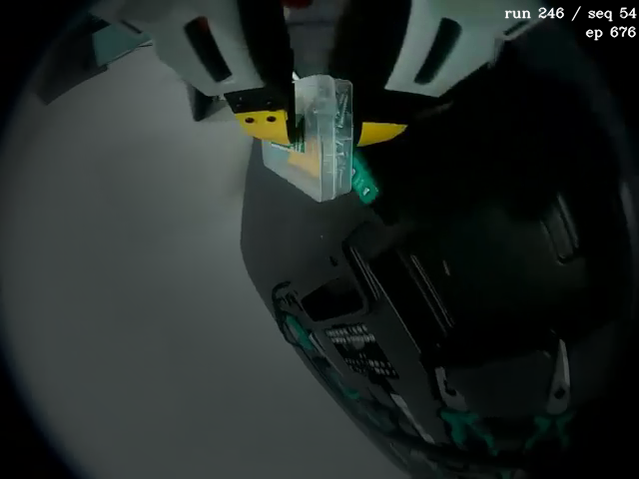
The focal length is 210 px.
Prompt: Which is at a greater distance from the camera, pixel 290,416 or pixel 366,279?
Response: pixel 290,416

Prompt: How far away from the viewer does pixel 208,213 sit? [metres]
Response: 0.609 m

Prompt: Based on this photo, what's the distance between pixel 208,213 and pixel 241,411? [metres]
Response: 0.612 m

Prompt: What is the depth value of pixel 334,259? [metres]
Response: 0.130 m

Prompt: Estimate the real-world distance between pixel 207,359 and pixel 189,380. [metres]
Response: 0.090 m

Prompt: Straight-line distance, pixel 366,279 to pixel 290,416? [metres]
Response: 0.597 m

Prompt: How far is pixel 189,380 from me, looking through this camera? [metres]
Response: 0.388 m

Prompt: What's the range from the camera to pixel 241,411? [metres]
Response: 0.404 m

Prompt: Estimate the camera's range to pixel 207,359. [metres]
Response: 0.437 m

